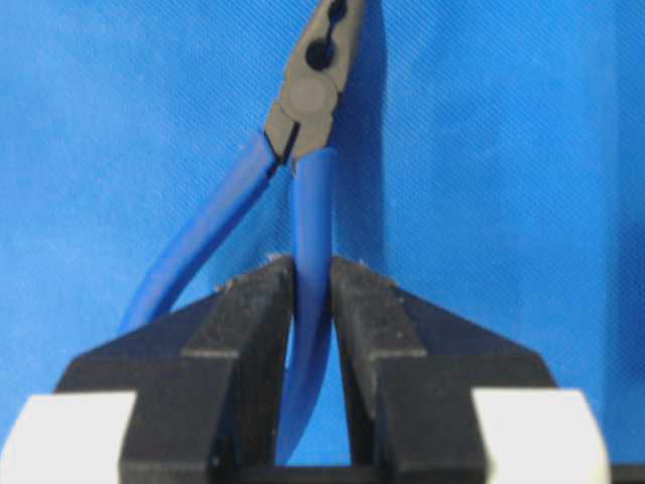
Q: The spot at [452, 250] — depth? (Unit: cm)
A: 16.0 cm
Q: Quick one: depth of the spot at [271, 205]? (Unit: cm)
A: 15.9 cm
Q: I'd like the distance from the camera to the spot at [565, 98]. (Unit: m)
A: 0.151 m
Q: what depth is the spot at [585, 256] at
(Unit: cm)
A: 15.6 cm
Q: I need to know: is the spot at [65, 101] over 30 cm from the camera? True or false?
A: False
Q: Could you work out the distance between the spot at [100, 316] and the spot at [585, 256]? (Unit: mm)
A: 122 mm
